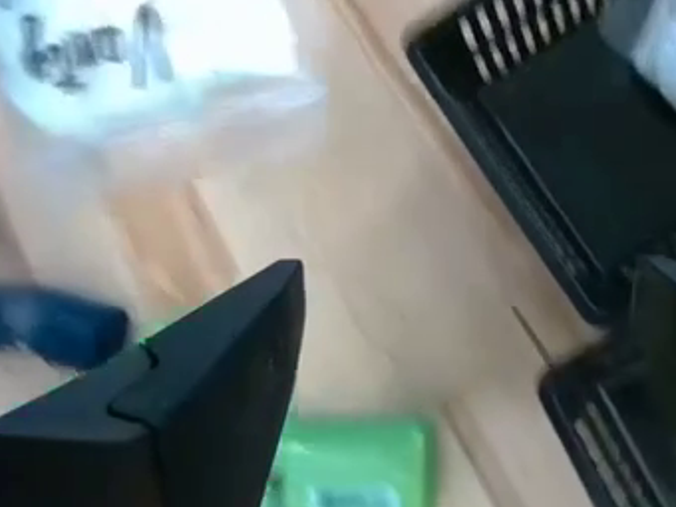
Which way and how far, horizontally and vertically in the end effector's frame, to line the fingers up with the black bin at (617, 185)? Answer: 62 millimetres to the right, then 30 millimetres down
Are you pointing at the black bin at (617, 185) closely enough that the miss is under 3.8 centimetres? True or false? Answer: False
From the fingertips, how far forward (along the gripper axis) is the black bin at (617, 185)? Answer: 131 millimetres
